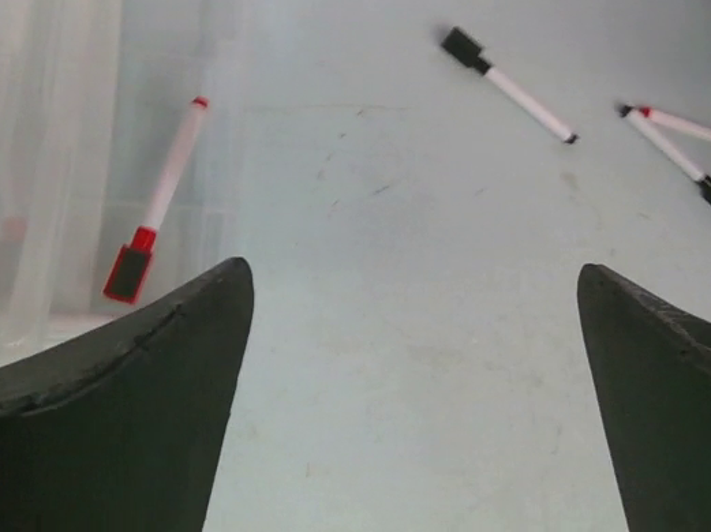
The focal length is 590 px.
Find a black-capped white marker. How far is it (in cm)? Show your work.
Location: (463, 48)
Edges: (447, 35), (576, 140)
Size in the image = √((576 - 447)² + (140 - 35)²) = 166 px
Real size ≈ 10.5 cm
Depth = focal length · real size / size in the image = 590 · 10.5 / 166 = 37.3 cm
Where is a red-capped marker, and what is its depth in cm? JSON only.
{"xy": [130, 269], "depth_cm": 25.6}
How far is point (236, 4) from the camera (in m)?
0.333
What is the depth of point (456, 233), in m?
0.335
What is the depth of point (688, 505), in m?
0.089
